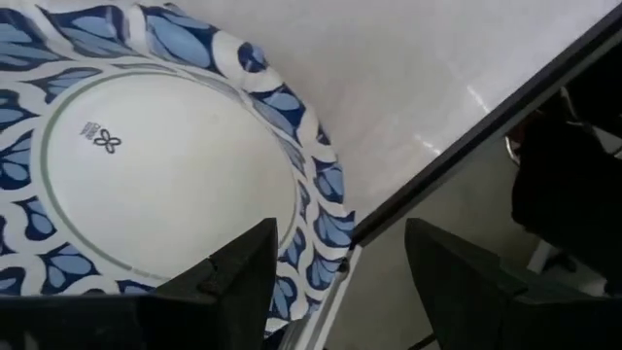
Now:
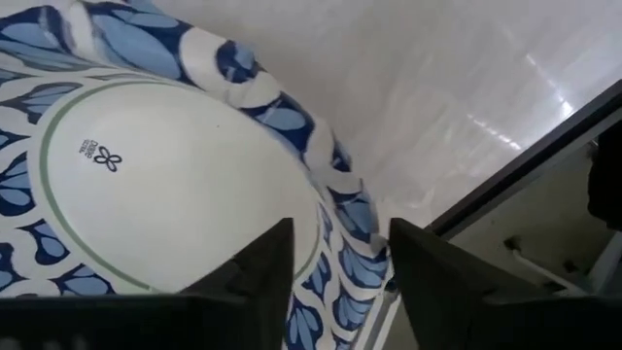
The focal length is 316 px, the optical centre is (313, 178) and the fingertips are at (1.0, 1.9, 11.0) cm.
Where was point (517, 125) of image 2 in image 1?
[438, 132]
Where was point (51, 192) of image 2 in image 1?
[46, 170]
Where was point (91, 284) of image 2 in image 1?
[76, 262]
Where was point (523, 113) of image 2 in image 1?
[441, 123]
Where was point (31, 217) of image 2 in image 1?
[26, 192]
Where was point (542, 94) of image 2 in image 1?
[463, 103]
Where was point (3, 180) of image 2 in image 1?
[7, 154]
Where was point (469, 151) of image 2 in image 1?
[399, 153]
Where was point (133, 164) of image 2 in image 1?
[131, 148]
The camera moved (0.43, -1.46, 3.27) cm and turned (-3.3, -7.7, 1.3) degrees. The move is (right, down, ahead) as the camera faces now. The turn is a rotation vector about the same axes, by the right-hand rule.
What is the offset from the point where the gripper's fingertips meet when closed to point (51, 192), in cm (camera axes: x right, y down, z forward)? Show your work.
Same point in image 1: (46, 170)
Lens distortion: small
With the camera's turn undone = (46, 170) rotated by (3.3, 7.7, -1.3) degrees = (111, 158)
Disparity in x = 111 - 51 = 60 px
Pixels from centre = 111 - 313 = -202 px
Depth = (focal length × move right - pixels from centre × move ahead) / disparity = (316 × 0.43 - (-202) × 3.27) / 60 = (135.88 - (-660.54)) / 60 = 796.42 / 60 = 13.3 cm
Right of the camera ≈ -11.2 cm
Down from the camera ≈ 0.6 cm
From the fingertips = (right, down, depth) - fingertips = (-11.2, 0.6, 13.3) - (1.0, 1.9, 11.0) = (-12.2, -1.3, 2.3) cm
Between the fingers? no
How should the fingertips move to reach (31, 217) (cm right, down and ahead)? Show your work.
Same point in image 1: (26, 192)
Lens distortion: small
With the camera's turn undone = (26, 192) rotated by (3.3, 7.7, -1.3) degrees = (96, 179)
Disparity in x = 96 - 31 = 65 px
Pixels from centre = 96 - 313 = -217 px
Depth = (focal length × move right - pixels from centre × move ahead) / disparity = (316 × 0.43 - (-217) × 3.27) / 65 = (135.88 - (-709.59)) / 65 = 845.47 / 65 = 13.0 cm
Right of the camera ≈ -11.8 cm
Down from the camera ≈ 1.6 cm
From the fingertips = (right, down, depth) - fingertips = (-11.8, 1.6, 13.0) - (1.0, 1.9, 11.0) = (-12.8, -0.3, 2.0) cm
Between the fingers? no
